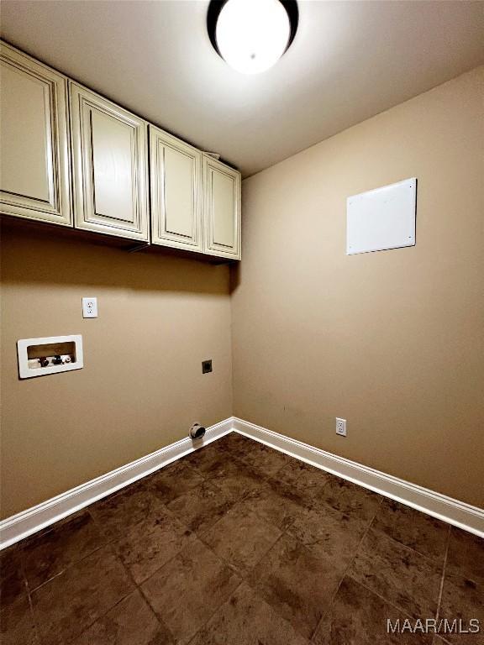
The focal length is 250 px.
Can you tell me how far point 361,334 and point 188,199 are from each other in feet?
5.12

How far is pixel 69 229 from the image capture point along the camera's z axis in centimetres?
136

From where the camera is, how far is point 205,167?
1.92 metres

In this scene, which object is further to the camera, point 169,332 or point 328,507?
point 169,332

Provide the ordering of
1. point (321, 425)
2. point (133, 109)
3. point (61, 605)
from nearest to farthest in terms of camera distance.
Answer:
point (61, 605)
point (133, 109)
point (321, 425)

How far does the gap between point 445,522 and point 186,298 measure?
223cm

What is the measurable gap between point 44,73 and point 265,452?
2754mm

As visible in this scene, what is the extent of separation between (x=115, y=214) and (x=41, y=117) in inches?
19.4

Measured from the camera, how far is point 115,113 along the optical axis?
1451 mm

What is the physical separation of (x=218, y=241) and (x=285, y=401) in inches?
57.8

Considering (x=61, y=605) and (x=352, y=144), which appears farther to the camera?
(x=352, y=144)

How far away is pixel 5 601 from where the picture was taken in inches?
41.2

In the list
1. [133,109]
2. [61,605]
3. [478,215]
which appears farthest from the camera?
[133,109]

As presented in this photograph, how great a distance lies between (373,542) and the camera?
1.31 metres

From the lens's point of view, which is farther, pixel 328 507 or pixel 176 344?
pixel 176 344

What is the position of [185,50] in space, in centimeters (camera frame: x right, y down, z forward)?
(-27, -130, 120)

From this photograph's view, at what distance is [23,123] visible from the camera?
1172 mm

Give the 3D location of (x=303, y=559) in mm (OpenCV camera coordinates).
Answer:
(299, 1150, 1219)

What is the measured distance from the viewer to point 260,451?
2.17 metres

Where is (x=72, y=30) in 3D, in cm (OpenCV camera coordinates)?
(-74, -128, 110)

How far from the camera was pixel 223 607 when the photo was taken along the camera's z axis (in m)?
1.02

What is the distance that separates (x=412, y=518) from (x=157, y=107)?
2.86 m

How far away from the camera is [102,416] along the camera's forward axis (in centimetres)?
168
